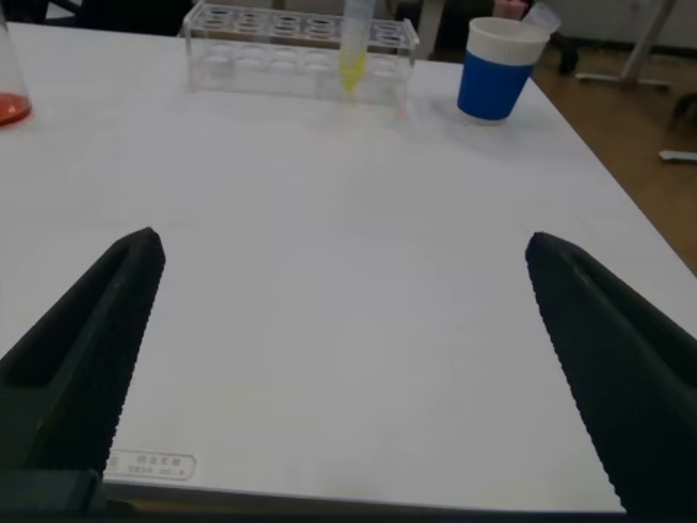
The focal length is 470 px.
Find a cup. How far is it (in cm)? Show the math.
Pixel: (506, 45)
Edge pixels: (465, 59), (527, 79)
Span in the image = sqrt((527 - 465)**2 + (79 - 59)**2) = 65 px
Physical span ~ 6.5 cm
Distance = focal length * physical span / span in the image = 470 * 6.5 / 65 = 47.0 cm
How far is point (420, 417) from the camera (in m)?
0.244
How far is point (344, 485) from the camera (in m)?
0.215
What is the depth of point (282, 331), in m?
0.279
